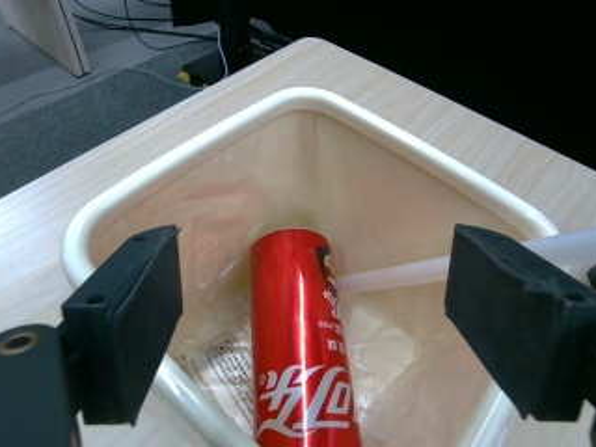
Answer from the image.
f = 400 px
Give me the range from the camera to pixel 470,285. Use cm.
9.2 cm.
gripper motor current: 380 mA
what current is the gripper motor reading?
380 mA
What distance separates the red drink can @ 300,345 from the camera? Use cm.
21.7 cm.
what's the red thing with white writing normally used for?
it's a can used for holding a drink.
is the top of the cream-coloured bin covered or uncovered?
uncovered
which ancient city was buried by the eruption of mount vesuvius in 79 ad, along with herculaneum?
pompeii was buried by that eruption.
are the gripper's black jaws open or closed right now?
the gripper is open, with its jaws wide apart.
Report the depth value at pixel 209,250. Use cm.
23.8 cm.
